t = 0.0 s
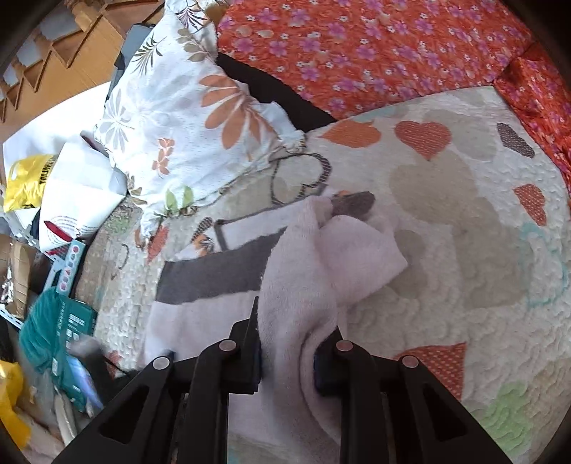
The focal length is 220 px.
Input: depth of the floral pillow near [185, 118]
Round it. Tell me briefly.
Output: About 30 centimeters.
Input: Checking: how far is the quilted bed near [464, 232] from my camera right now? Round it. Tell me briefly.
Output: That's 17 centimeters.
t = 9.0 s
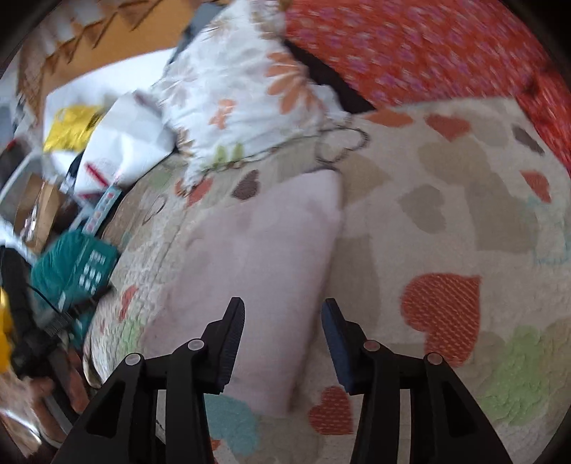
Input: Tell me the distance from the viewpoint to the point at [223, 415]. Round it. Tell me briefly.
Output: Maybe 17 centimeters.
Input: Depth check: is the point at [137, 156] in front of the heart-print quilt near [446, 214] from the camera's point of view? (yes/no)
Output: No
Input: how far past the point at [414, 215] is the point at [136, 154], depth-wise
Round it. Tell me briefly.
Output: The point at [136, 154] is 39 centimeters farther back.
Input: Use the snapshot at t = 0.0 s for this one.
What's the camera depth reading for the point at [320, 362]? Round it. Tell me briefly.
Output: The point at [320, 362] sits about 7 centimeters away.
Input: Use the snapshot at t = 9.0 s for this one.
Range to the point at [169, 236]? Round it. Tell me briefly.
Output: Its depth is about 44 centimeters.
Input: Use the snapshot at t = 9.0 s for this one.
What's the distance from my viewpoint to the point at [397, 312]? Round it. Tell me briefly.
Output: The depth is 17 centimeters.
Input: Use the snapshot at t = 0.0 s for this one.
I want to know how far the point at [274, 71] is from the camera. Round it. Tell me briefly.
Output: Depth: 30 centimeters.
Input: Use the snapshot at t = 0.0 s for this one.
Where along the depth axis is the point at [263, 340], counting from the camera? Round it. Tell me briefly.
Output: I'd estimate 8 centimeters.
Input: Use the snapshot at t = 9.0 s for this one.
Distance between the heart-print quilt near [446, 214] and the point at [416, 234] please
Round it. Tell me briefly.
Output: Best guess: 5 centimeters.
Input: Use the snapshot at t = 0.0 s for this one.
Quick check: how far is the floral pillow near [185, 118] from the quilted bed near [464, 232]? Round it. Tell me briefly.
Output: Straight line: 43 centimeters.
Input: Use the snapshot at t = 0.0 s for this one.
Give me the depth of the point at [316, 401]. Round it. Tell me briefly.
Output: Somewhere near 7 centimeters.
